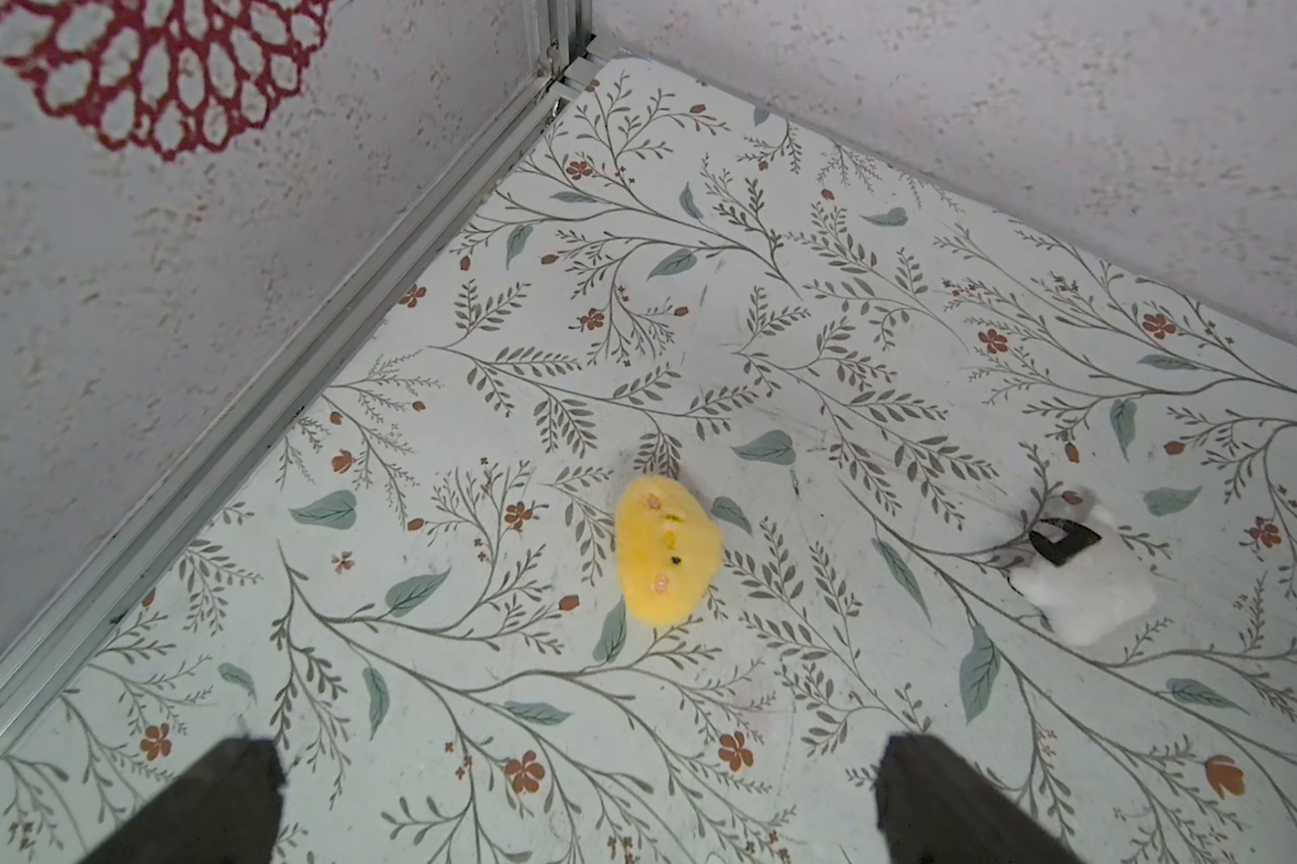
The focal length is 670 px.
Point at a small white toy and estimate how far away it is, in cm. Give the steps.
Location: (1088, 584)
Edges: (1033, 605), (1124, 544)
Span in the image = √((1124 − 1033)² + (605 − 544)²) = 110 px
Real span ≈ 4.6 cm
Distance = focal length × real span / span in the image = 670 × 4.6 / 110 = 28.0 cm
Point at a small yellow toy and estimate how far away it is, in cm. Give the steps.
Location: (664, 530)
Edges: (615, 551), (721, 551)
Span in the image = 721 − 615 = 106 px
Real span ≈ 4.8 cm
Distance = focal length × real span / span in the image = 670 × 4.8 / 106 = 30.3 cm
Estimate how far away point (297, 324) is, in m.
0.43
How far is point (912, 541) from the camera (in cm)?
32.0
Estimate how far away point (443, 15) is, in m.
0.43
